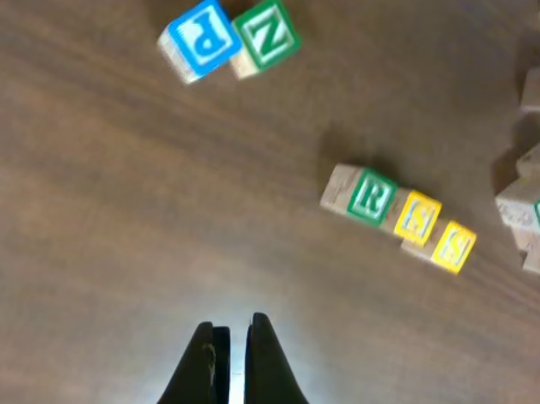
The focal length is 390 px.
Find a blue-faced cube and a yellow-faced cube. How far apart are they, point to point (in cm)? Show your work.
Blue-faced cube: at (199, 42), depth ~ 19.7 cm
Yellow-faced cube: at (420, 211), depth ~ 26.0 cm
Offset in the image plane ~ 16.8 cm
Depth offset = 26.0 - 19.7 = 6.3 cm
Straight-line distance = sqrt(offset in the image plane**2 + depth offset**2) = sqrt(16.8**2 + 6.3**2) = 17.9 cm
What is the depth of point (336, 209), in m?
0.26
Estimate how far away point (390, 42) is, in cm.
26.2
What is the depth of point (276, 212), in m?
0.26
